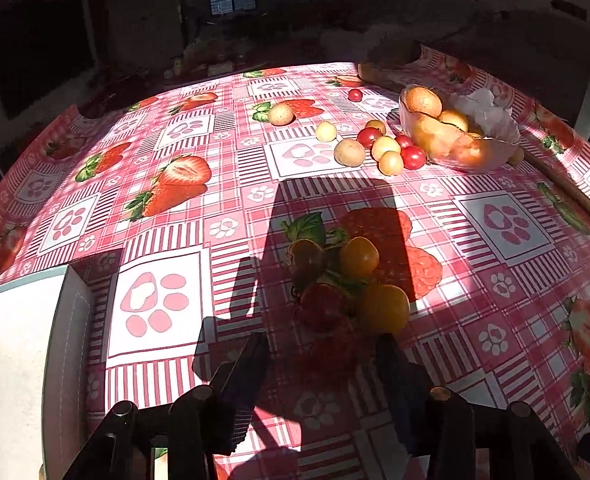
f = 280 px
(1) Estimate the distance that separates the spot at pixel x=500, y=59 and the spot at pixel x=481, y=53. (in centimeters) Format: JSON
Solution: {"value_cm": 10.9}
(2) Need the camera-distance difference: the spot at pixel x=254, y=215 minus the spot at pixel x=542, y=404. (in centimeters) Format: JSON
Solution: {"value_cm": 10.6}
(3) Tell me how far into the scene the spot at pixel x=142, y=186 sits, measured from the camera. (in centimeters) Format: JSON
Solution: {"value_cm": 23.2}
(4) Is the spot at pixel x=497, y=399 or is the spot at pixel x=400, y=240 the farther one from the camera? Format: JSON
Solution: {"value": "spot at pixel x=400, y=240"}
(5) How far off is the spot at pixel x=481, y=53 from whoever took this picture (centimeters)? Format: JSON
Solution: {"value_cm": 86.6}
